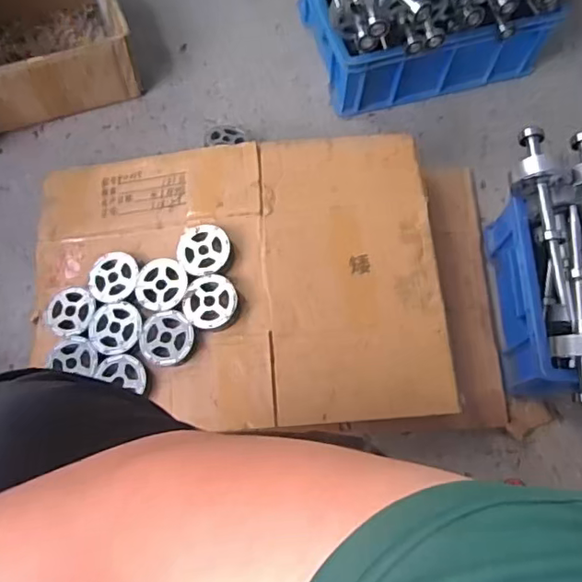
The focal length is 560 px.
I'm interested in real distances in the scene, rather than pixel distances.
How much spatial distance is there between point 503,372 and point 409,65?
1.771 ft

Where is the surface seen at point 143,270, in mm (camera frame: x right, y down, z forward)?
(-220, -31, 832)

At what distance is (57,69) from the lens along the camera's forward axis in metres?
0.932

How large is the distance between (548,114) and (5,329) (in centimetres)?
104.5

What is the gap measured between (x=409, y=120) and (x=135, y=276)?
589 millimetres

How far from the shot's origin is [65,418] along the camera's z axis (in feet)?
1.254

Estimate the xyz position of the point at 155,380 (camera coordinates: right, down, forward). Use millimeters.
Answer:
(-190, 126, 784)

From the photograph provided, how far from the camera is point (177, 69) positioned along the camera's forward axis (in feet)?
3.529

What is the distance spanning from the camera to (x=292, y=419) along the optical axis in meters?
0.763

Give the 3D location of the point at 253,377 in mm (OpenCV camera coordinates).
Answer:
(-52, 120, 782)

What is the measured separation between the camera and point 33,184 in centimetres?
98.6

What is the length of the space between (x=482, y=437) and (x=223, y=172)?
57.4cm

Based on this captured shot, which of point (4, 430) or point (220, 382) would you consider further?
point (220, 382)

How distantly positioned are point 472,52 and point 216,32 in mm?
488

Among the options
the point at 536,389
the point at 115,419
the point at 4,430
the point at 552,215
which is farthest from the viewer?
the point at 536,389

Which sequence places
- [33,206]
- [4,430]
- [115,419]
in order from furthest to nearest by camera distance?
[33,206] > [115,419] > [4,430]

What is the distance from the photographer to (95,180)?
918mm

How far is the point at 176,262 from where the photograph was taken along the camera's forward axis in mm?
821

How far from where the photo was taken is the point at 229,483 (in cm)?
22.3

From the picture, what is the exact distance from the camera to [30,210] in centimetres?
96.5

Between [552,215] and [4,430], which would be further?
[552,215]

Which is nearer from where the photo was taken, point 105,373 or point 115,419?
point 115,419

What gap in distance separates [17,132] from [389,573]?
3.489 ft
